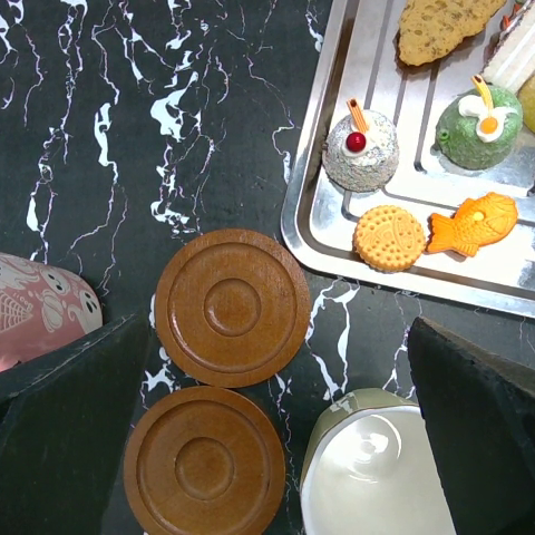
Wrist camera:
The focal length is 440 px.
### To center the gripper on the green cake near [479, 127], go left or right?
right

### How far to the left or right of where the gripper is pointing is the brown spongy cake near [435, 27]?
right 4.4 inches

### What's the range from the camera to the green cake near [479, 127]?
11.1 inches

### Forward gap along the tool axis between gripper tips and the brown spongy cake near [435, 27]?
10.0 inches

